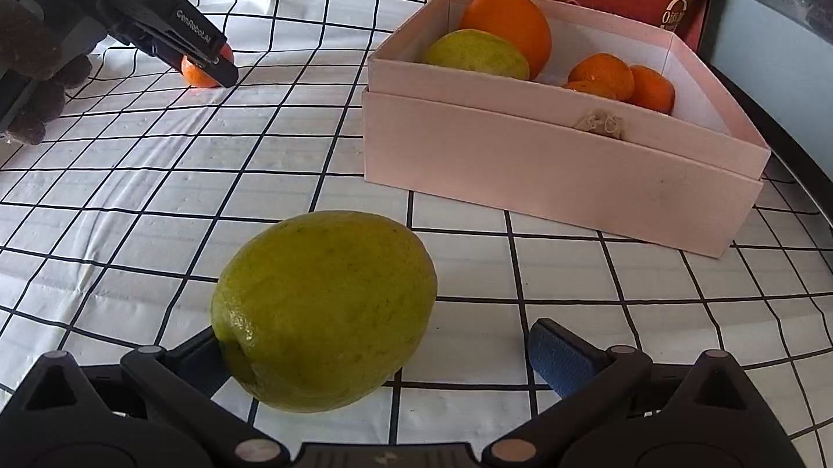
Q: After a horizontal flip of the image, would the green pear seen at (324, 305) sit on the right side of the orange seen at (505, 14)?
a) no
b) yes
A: b
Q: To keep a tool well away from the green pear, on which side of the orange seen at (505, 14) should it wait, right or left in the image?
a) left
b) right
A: b
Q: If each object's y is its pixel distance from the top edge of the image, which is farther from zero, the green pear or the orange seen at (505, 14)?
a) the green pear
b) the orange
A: a
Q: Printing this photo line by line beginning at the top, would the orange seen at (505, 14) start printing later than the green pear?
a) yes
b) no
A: b
